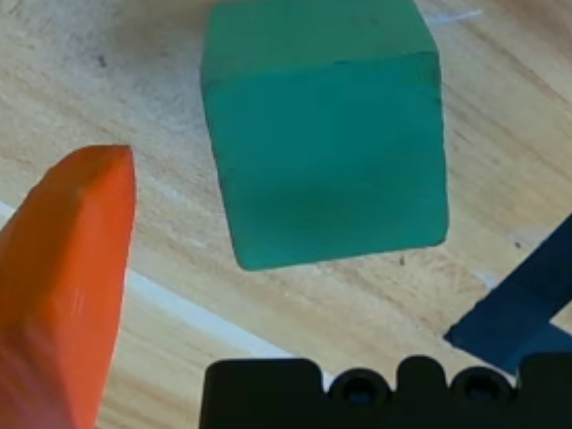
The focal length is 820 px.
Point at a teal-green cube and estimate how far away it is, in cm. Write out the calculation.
Location: (320, 77)
Edges: (211, 140), (439, 108)
Apparent size = √((439 − 211)² + (140 − 108)²) = 230 px
Actual size ≈ 3.9 cm
Distance = focal length × actual size / apparent size = 820 × 3.9 / 230 = 13.9 cm
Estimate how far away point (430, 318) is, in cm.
21.4
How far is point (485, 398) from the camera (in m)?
0.077
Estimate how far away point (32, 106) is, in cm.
17.9
